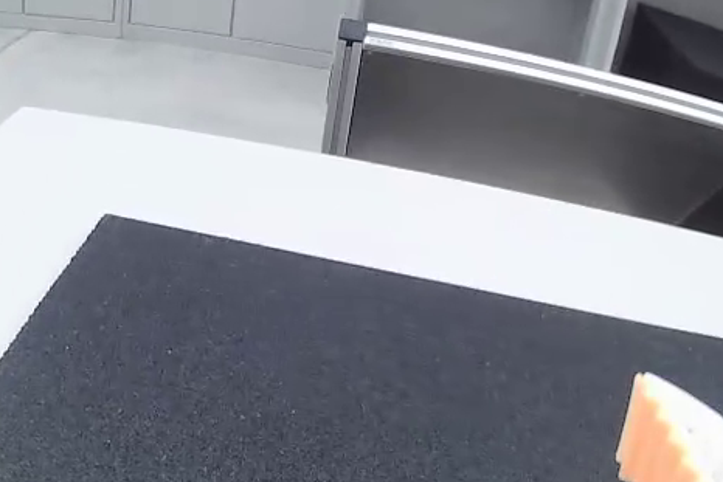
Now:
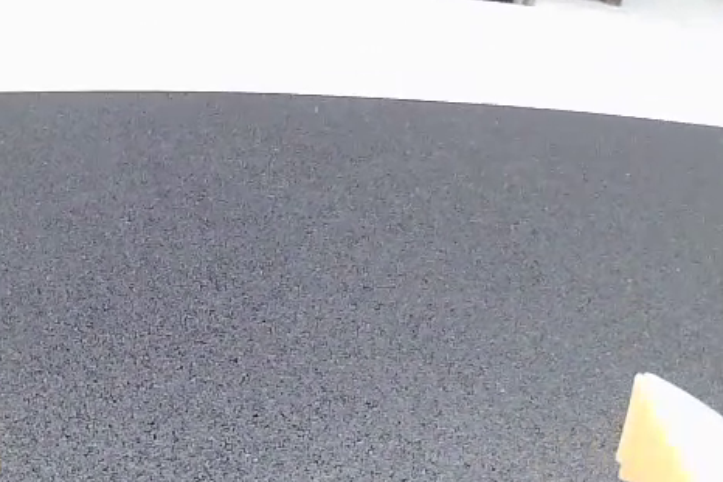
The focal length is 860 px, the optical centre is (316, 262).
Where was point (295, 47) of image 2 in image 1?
[537, 257]
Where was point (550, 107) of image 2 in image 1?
out of view
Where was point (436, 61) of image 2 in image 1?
[653, 287]
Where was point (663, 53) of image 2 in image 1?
out of view
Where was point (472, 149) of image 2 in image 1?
[664, 370]
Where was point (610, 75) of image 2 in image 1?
out of view
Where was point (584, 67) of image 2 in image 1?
out of view
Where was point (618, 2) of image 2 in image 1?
out of view
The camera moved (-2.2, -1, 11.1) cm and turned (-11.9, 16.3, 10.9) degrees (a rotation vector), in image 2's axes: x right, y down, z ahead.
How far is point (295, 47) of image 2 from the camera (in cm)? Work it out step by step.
Same point in image 1: (537, 257)
Lens distortion: too large to triangulate
Depth by eye ≈ 76.1 cm
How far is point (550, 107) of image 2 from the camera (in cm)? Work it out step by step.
Same point in image 1: out of view, so can't triangulate
Depth by eye ≈ 74.8 cm
